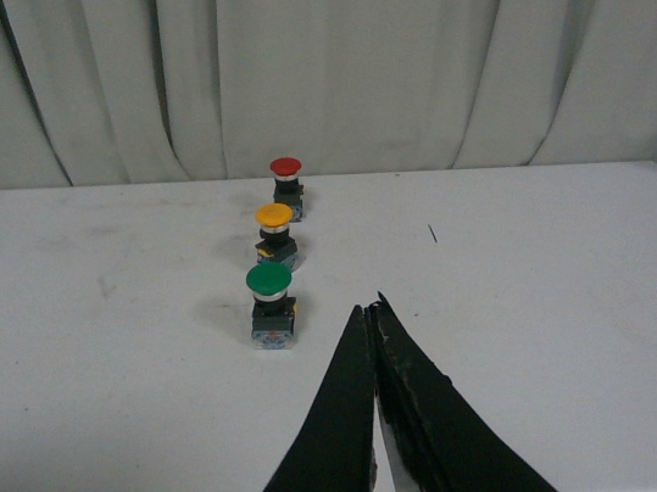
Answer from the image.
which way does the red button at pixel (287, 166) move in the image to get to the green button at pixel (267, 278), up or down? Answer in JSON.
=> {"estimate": "down"}
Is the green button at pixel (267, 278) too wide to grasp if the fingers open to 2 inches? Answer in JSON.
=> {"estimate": false}
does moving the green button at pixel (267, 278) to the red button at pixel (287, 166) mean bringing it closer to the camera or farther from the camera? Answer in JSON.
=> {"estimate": "farther"}
